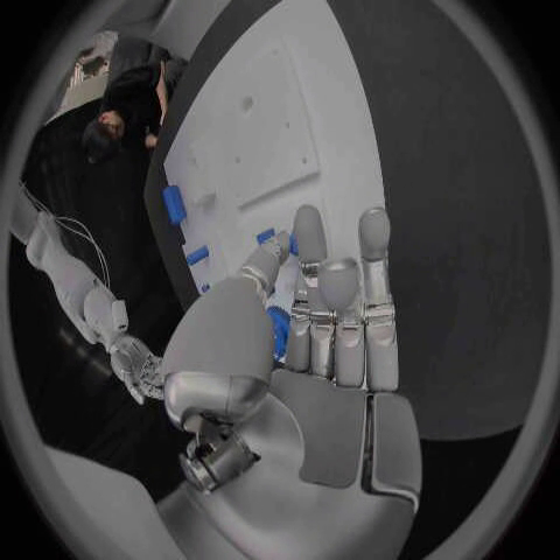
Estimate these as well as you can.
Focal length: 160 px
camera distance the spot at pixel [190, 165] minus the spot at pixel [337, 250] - 5cm
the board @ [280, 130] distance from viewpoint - 12cm
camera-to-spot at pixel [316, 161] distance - 11cm
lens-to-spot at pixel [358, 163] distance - 10cm
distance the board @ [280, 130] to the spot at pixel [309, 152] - 3cm
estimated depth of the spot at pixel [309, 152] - 11cm
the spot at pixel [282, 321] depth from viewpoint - 21cm
